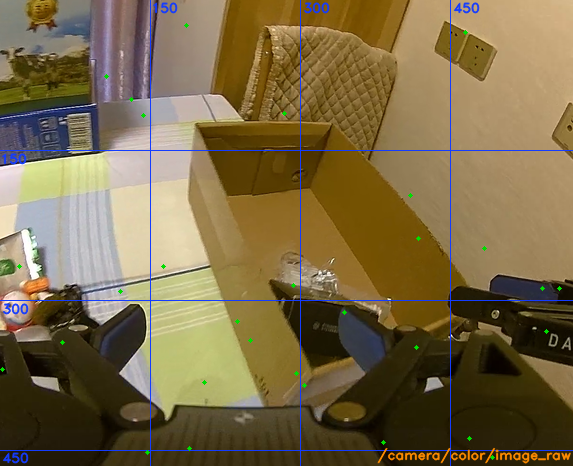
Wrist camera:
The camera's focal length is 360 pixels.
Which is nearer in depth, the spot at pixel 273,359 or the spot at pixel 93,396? spot at pixel 93,396
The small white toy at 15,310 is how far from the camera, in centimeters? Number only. 27
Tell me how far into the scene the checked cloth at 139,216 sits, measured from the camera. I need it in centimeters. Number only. 45
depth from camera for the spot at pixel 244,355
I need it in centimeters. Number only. 36
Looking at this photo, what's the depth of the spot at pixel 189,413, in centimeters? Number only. 6
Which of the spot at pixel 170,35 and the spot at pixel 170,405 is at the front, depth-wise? spot at pixel 170,405
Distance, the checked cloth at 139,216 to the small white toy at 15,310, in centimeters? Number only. 22
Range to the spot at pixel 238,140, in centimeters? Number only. 46
